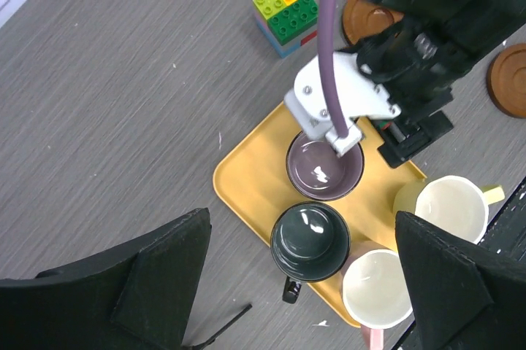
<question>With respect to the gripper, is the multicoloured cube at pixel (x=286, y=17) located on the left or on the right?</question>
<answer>Left</answer>
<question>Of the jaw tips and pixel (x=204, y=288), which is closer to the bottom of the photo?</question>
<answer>Pixel (x=204, y=288)</answer>
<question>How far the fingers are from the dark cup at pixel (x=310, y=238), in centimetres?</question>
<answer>28.8 cm</answer>
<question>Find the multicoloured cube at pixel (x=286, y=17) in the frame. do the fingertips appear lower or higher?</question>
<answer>Lower</answer>
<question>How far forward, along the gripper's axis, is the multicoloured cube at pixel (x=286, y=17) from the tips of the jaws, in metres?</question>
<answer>0.323 m</answer>
